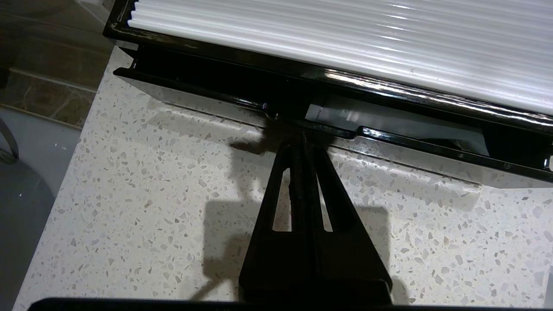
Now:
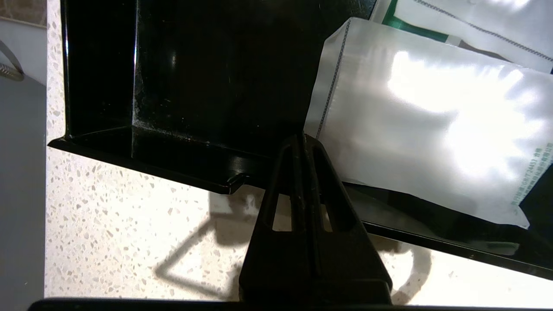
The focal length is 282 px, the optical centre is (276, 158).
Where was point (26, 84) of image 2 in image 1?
[19, 168]
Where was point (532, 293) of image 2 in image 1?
out of view
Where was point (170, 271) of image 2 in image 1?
out of view
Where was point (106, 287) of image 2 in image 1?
out of view
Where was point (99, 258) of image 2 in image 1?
out of view
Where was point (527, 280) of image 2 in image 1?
out of view
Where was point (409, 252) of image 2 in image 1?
out of view
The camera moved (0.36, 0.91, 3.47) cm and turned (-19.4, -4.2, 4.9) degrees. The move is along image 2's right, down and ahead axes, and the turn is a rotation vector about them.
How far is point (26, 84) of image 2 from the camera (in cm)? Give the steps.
In image 1: (19, 168)
Lens distortion: small
With the camera's turn undone = (19, 168) rotated by (19.4, 4.2, -4.9) degrees = (45, 93)
Disparity in x = 45 - 26 = 19 px
Pixels from centre = 45 - 276 = -231 px
Depth = (focal length * move right - pixels from centre * move ahead) / disparity = (282 * 0.36 - (-231) * 3.47) / 19 = (101.52 - (-801.57)) / 19 = 903.09 / 19 = 47.5 cm
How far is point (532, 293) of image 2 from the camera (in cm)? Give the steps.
In image 1: out of view, so can't triangulate
Estimated depth: about 14.4 cm
